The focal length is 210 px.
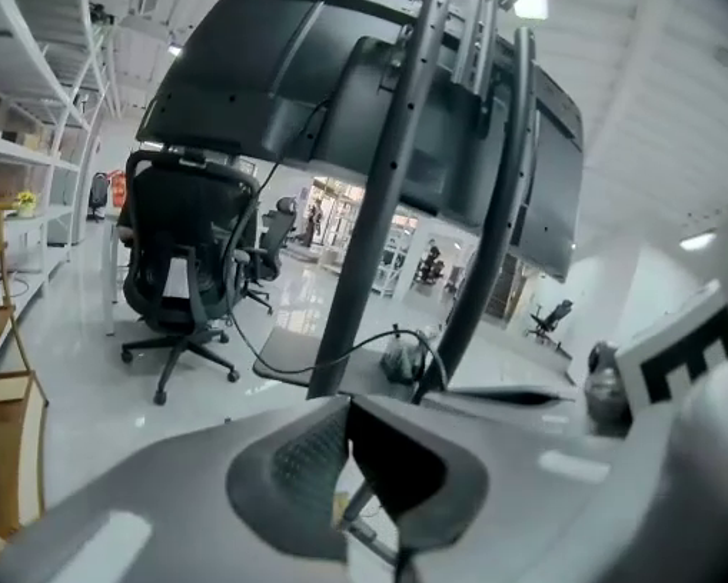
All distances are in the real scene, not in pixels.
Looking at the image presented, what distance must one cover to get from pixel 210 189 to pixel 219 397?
931 millimetres

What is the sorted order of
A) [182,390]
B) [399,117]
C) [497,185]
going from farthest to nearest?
[182,390]
[497,185]
[399,117]

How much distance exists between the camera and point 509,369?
2589mm

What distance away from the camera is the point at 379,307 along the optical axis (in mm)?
3478

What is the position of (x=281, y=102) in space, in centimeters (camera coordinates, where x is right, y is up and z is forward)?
(-13.3, 32.1, 27.5)

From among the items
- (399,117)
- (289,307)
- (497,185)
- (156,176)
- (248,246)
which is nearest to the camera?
(399,117)

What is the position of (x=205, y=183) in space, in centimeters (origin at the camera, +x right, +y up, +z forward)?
(-56.3, 39.2, 60.5)

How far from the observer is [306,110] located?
0.298 meters

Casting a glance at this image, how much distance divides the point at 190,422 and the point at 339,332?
35.95 inches

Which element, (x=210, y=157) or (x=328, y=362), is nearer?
(x=328, y=362)

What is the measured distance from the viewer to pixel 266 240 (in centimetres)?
182.4

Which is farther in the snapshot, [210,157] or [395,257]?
[395,257]

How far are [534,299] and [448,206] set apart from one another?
498.2cm

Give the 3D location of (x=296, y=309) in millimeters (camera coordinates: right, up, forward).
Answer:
(-723, -195, 2243)

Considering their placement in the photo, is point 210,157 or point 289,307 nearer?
point 210,157

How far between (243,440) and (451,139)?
0.487 meters

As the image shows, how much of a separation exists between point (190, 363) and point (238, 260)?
646 mm

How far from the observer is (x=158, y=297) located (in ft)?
2.043

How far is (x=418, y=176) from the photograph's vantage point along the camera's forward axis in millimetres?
349

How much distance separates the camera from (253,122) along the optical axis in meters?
0.273

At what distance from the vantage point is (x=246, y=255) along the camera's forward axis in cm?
106.5

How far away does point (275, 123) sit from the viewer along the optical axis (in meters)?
0.282

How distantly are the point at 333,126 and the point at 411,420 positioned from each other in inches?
15.42
